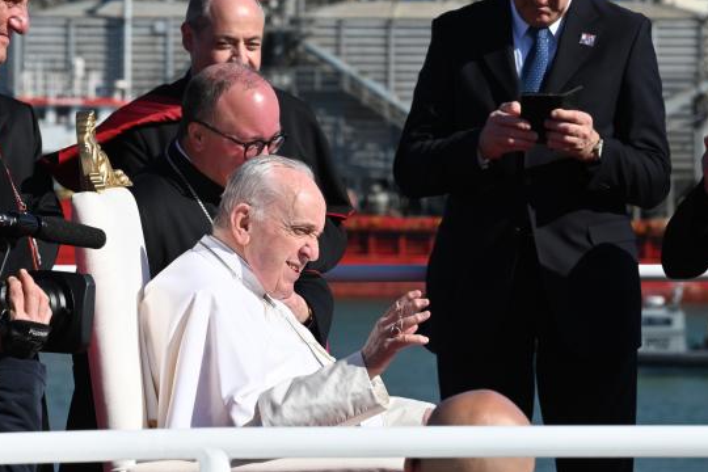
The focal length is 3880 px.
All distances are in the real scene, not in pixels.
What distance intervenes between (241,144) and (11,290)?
2107mm

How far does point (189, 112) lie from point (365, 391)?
1.50m

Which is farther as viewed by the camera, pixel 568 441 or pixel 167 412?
pixel 167 412

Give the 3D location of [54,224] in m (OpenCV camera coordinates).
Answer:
(-0.50, -0.02, 6.47)

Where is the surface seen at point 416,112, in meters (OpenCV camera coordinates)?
(0.15, -0.29, 9.10)

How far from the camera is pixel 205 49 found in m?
9.65

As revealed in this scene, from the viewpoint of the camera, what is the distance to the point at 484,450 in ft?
17.1

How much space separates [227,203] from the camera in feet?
25.3

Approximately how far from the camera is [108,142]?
371 inches

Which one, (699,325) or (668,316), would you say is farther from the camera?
(699,325)

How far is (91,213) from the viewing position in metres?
7.75

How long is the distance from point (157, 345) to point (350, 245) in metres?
70.3

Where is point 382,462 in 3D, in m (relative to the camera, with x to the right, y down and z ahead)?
(0.05, 0.41, 7.03)

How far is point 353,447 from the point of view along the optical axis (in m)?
5.37

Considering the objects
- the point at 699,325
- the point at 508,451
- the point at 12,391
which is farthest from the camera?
the point at 699,325

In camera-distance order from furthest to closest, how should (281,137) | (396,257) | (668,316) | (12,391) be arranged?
1. (396,257)
2. (668,316)
3. (281,137)
4. (12,391)

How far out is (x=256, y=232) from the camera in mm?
7670

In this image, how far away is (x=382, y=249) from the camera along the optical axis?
257 feet

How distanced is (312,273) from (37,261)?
50.0 inches

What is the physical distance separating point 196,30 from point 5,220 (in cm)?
330

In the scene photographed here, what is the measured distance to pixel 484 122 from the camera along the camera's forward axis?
29.1 ft

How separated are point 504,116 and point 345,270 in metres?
1.68

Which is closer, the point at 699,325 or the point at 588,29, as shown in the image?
the point at 588,29
